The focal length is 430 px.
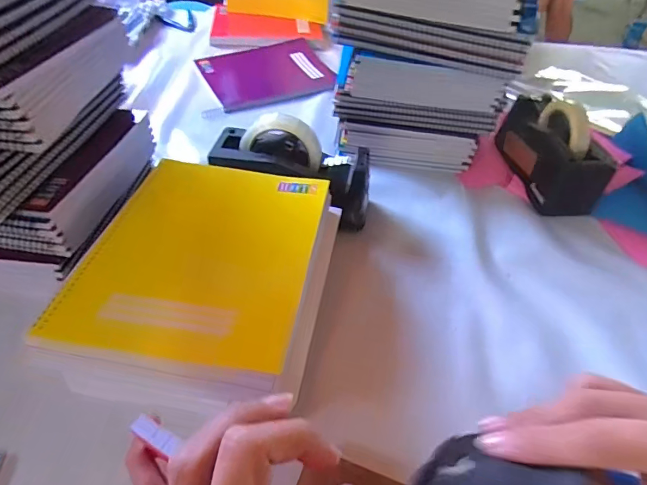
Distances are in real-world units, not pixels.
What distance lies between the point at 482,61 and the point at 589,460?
493mm

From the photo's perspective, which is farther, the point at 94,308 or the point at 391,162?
the point at 391,162

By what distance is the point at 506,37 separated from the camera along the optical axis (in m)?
0.49

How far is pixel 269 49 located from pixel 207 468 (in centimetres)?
90.0

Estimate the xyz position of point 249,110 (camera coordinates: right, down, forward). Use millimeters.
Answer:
(-131, -236, 778)

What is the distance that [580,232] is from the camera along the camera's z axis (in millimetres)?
579

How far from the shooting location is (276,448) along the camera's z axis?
6.03 inches

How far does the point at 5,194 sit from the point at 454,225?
1.622ft

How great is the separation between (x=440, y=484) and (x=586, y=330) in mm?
389

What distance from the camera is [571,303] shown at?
0.50 m

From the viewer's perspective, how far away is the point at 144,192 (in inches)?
17.84

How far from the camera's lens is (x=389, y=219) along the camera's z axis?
58.8 centimetres

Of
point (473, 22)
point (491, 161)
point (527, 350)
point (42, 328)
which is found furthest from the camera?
point (491, 161)

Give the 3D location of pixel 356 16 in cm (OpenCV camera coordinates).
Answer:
(4.2, -28.3, 54.3)

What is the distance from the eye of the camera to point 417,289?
20.10 inches

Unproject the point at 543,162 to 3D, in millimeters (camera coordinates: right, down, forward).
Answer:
(304, -110, 588)

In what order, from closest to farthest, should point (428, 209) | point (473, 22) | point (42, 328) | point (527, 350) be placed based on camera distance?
point (42, 328) < point (527, 350) < point (473, 22) < point (428, 209)

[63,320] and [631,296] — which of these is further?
[631,296]

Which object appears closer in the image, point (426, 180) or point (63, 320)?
point (63, 320)

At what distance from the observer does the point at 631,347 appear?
1.491 ft

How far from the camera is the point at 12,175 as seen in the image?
0.39 m

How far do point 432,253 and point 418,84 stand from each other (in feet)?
0.76

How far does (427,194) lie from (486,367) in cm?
27.4
